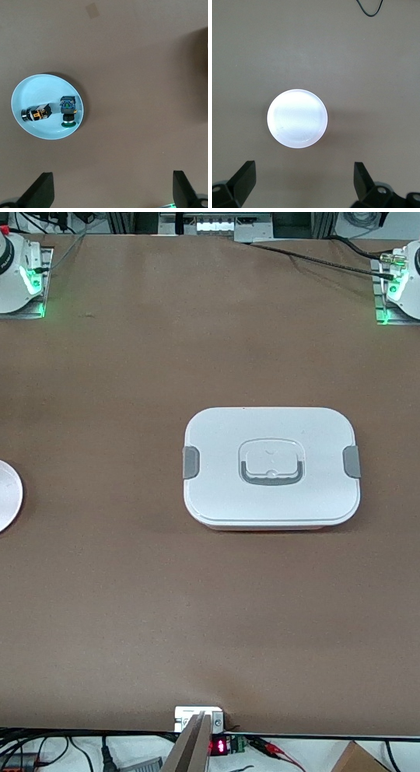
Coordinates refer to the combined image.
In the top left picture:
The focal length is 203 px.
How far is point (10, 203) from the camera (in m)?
0.11
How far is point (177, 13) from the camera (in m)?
0.47
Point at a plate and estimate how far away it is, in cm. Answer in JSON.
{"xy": [37, 89], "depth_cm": 52.2}
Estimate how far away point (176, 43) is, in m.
0.50
